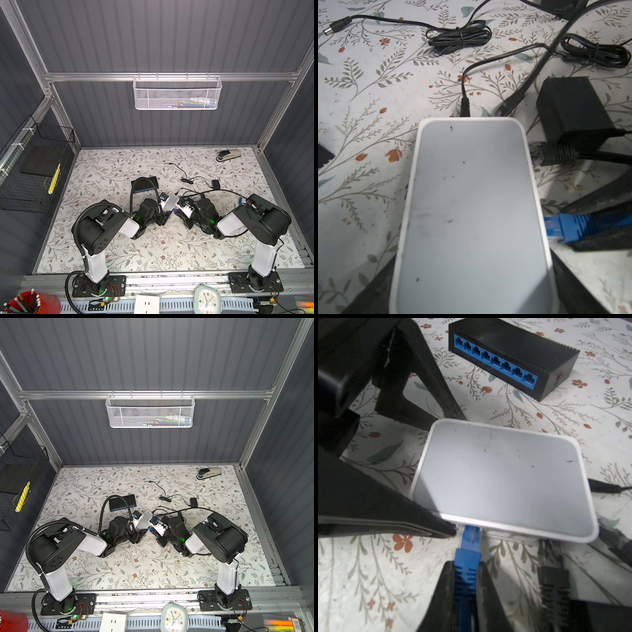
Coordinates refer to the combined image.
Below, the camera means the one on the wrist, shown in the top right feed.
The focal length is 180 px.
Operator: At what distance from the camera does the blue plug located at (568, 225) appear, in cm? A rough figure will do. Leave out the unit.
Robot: 9
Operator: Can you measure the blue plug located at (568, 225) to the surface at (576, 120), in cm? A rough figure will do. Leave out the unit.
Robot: 6
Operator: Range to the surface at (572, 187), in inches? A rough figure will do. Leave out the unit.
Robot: 5
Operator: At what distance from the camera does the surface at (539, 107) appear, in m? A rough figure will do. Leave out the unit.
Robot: 0.15
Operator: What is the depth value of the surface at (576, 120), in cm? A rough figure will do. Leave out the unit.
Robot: 12
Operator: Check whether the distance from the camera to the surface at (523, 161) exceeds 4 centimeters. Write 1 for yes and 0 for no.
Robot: 1
